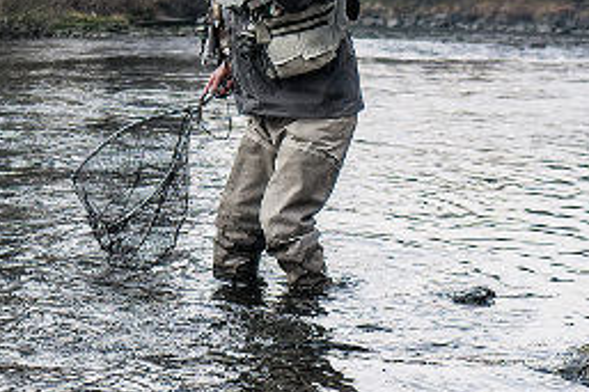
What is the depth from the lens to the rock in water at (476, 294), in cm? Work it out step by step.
Edges: (450, 295), (496, 295)
True size across the view ≈ 20.9 cm
Apparent size = 496 - 450 = 46 px
Focal length ≈ 1370 px
Distance from the camera = focal length * true size / apparent size = 1370 * 20.9 / 46 = 622.5 cm
